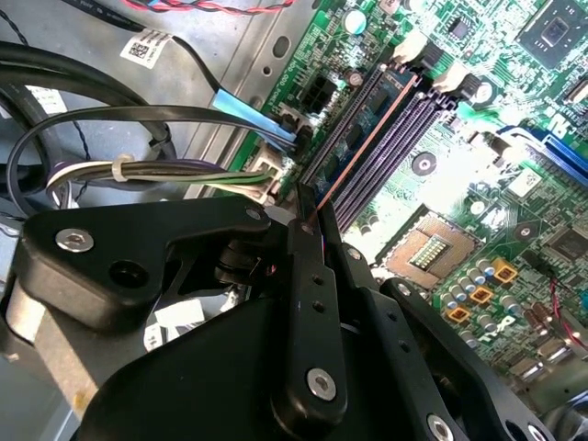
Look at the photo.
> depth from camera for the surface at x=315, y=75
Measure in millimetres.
approximately 154 millimetres
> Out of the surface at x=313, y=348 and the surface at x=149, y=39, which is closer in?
the surface at x=313, y=348
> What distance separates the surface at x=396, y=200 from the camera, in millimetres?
approximately 187 millimetres
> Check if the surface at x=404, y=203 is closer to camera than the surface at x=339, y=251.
nope
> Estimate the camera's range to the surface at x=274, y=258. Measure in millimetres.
approximately 112 millimetres
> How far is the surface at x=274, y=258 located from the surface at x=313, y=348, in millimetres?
approximately 46 millimetres
